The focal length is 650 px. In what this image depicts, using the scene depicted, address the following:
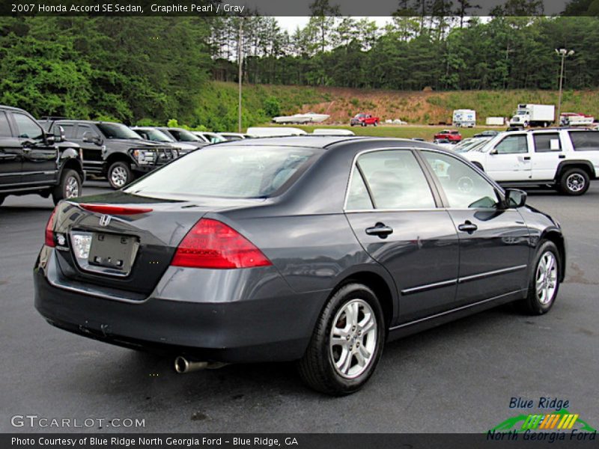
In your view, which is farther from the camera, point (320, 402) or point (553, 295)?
point (553, 295)

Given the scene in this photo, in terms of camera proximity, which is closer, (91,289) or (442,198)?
(91,289)

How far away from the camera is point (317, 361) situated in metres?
3.68

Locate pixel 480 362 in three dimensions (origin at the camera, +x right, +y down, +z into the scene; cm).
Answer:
(125, 96, 450)

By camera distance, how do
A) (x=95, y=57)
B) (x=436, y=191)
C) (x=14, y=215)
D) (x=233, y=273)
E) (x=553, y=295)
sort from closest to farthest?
(x=233, y=273), (x=436, y=191), (x=553, y=295), (x=14, y=215), (x=95, y=57)

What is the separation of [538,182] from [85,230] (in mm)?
17211

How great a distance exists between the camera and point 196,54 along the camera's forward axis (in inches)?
2453

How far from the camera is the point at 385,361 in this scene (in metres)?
4.51

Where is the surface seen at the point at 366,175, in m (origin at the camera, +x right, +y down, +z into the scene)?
(0.44, -0.32, 4.30)

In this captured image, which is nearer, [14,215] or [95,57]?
[14,215]

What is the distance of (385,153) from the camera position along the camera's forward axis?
454cm

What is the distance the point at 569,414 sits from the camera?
11.9ft

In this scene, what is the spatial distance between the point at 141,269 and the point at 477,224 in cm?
263

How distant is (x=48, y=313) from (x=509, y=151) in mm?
16914

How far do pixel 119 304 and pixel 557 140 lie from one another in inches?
694

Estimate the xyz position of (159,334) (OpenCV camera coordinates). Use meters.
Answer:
(-0.72, 0.57, 3.36)

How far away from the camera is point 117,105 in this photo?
152ft

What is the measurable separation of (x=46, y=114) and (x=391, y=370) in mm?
39384

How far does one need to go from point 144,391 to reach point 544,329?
10.9 feet

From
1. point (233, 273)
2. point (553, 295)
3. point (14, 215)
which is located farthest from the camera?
point (14, 215)

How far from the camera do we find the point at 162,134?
22672 millimetres

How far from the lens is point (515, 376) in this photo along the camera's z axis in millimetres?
4234

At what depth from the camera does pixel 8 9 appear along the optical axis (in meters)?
43.9
